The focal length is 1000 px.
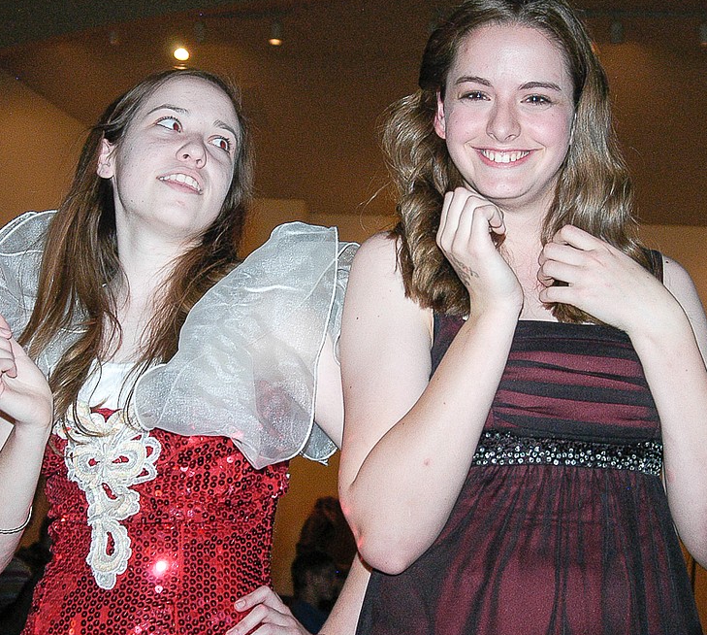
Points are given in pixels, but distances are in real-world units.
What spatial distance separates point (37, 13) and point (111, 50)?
3.17ft

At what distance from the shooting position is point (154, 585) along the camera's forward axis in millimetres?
1649

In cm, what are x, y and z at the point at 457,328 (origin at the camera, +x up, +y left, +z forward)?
(-2, -16, 153)

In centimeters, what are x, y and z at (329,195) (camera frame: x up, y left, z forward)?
(101, 20, 830)

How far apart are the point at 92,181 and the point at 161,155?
1.03 feet

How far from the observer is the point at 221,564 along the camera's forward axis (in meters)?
1.69

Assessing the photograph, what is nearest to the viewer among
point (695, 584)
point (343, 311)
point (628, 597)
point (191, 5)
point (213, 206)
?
point (628, 597)

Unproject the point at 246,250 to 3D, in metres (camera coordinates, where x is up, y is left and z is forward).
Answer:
(0.39, 0.62, 5.86)

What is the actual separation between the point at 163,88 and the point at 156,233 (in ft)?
1.03

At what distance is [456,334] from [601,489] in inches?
12.0

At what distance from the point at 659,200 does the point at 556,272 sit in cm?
673

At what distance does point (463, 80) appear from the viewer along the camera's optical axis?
158cm

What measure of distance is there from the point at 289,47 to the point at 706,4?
2.24m

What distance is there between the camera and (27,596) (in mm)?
3034

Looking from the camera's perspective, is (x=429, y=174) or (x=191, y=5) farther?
(x=191, y=5)

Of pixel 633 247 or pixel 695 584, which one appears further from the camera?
pixel 695 584

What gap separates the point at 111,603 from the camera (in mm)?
1642

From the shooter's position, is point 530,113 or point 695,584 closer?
point 530,113

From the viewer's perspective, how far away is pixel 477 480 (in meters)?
1.46

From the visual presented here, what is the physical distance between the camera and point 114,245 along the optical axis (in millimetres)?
2104

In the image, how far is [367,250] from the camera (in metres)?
1.63

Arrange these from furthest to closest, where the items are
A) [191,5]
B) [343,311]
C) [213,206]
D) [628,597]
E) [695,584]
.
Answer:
[695,584], [191,5], [213,206], [343,311], [628,597]

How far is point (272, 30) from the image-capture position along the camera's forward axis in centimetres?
549
